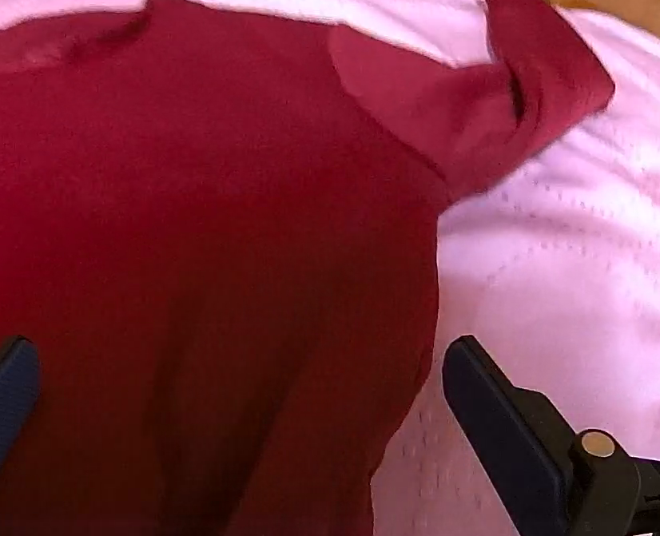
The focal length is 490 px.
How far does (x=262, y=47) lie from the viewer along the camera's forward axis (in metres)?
0.267

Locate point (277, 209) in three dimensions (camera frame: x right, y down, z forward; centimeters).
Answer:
(-1.9, -2.1, 18.0)

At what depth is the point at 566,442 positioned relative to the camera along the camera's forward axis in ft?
0.264

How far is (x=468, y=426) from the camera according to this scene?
4.19 inches

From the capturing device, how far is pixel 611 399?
161 mm

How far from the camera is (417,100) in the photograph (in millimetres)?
242

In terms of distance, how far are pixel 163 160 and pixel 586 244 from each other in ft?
0.640

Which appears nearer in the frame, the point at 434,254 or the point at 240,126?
the point at 434,254

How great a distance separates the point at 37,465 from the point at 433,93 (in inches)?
9.41

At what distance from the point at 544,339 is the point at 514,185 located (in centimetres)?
9.2

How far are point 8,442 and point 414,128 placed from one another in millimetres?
208

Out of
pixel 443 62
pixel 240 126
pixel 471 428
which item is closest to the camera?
pixel 471 428

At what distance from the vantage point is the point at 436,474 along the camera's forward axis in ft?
0.446

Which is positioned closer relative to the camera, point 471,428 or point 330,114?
point 471,428

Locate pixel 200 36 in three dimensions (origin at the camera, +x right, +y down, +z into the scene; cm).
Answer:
(-7.6, -14.0, 26.7)

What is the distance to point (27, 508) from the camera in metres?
0.092

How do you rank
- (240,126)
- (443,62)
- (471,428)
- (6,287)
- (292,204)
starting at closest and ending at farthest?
(471,428) < (6,287) < (292,204) < (240,126) < (443,62)

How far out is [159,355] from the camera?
130mm

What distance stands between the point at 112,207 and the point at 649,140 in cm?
36.5

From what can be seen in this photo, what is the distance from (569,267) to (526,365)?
0.057m

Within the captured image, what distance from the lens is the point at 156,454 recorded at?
109mm

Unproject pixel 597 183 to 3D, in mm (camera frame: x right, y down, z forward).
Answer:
(155, -42, 250)

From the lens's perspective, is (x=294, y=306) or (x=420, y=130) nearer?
(x=294, y=306)
